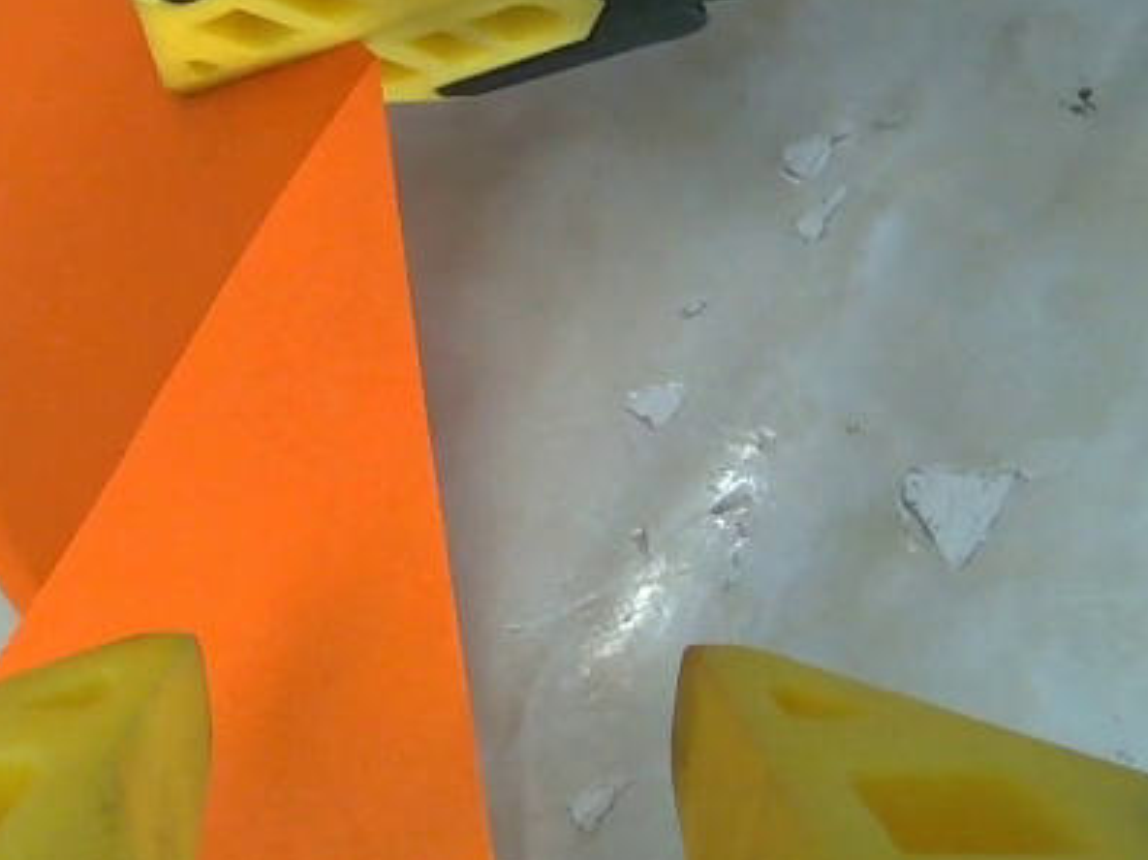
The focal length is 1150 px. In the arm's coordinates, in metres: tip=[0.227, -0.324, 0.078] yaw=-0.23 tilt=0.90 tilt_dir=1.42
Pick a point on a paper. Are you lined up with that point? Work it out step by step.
Paper: at (132, 303)
Spot straight below the gripper: (472, 733)
Error right in the image ≈ -0.043 m
Error up in the image ≈ 0.051 m
Image right, in the arm's axes = (cos(yaw), sin(yaw)) = (cos(-0.23), sin(-0.23)) = (0.974, -0.228)
Image up, in the arm's axes = (-sin(yaw), cos(yaw)) = (0.228, 0.974)
Move = error right · image right + error up · image up = -0.043 · (0.974, -0.228) + 0.051 · (0.228, 0.974) = (-0.030, 0.059) m
Goal = tip + move = (0.227, -0.324) + (-0.030, 0.059) = (0.197, -0.265) m
Length of the move = √((-0.030)² + 0.059²) = 0.066 m
Lined up (within 0.02 m)? 0.066 ≥ 0.02, so no
